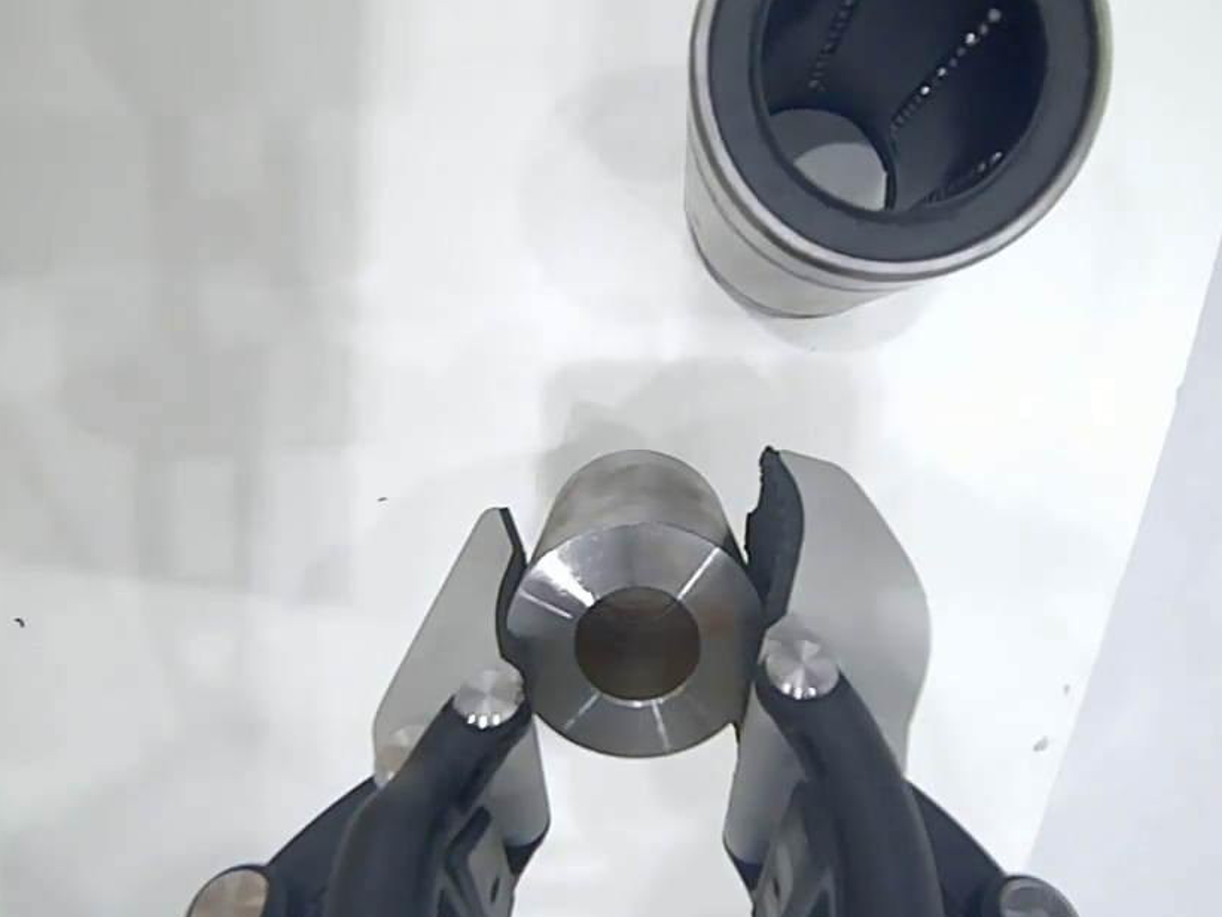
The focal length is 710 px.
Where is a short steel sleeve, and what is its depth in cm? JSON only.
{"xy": [628, 640], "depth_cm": 9.8}
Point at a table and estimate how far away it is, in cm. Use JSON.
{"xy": [179, 204], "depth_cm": 15.7}
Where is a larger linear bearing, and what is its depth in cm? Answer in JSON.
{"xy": [896, 133], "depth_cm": 13.3}
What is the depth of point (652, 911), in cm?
18.8
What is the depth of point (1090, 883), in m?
0.80
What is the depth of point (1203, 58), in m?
0.14
